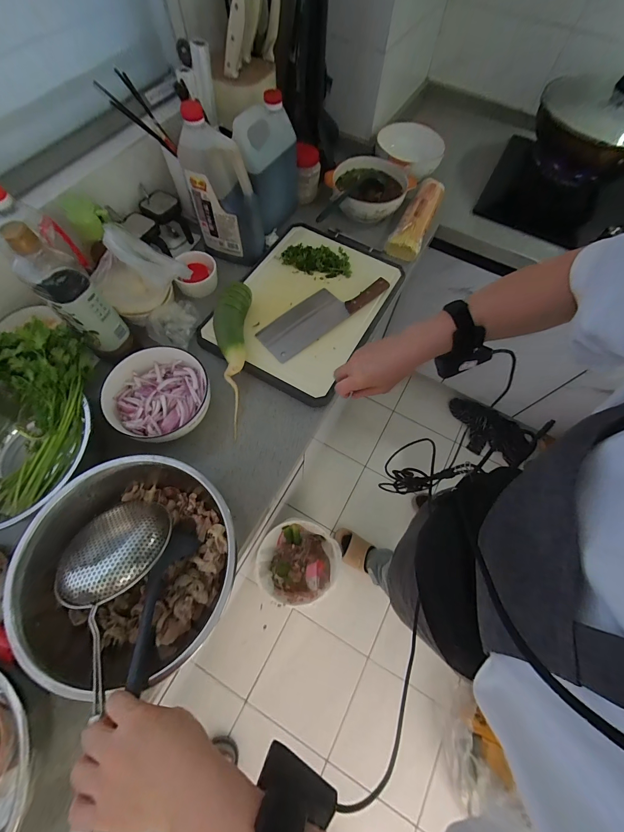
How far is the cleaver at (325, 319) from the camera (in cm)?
67.2
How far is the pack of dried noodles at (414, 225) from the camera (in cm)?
77.1
